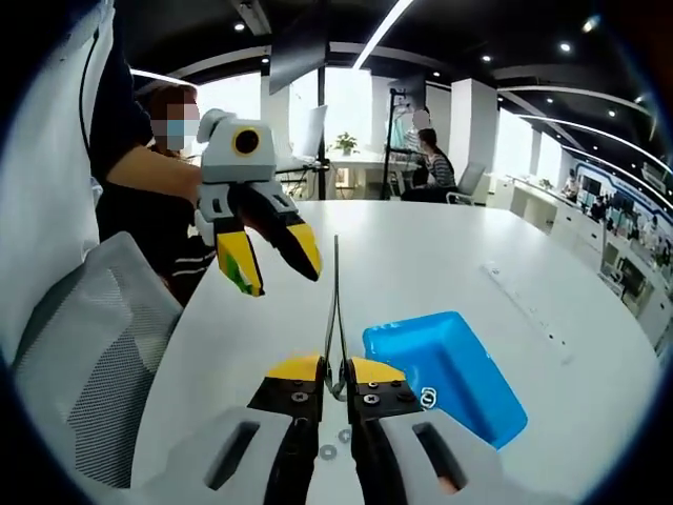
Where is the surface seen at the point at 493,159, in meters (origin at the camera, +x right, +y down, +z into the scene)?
(3.092, -1.946, 3.293)

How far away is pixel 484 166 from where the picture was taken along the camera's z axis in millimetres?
1751

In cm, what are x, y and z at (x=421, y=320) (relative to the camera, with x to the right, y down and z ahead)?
(9.2, 7.0, 22.6)

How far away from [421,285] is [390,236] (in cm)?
19.4

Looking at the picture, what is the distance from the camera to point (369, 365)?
0.323 ft

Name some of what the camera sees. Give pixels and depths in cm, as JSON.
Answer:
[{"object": "container", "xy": [452, 380], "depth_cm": 20.2}]

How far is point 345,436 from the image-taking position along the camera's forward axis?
0.16 metres

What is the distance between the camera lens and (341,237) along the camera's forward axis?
517mm

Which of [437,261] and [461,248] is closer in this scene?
[437,261]

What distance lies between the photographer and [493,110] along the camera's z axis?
109.00 inches

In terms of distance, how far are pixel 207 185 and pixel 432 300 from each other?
0.34m

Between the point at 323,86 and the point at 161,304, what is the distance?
39.78 inches

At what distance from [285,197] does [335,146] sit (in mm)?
3143

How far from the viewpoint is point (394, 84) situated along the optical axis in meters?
1.50

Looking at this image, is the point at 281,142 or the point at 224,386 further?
the point at 281,142

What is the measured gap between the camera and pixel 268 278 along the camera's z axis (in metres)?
0.37

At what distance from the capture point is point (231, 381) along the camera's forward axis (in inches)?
7.82

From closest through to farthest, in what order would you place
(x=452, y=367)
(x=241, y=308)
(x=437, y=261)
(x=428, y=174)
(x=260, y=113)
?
(x=452, y=367), (x=241, y=308), (x=437, y=261), (x=428, y=174), (x=260, y=113)
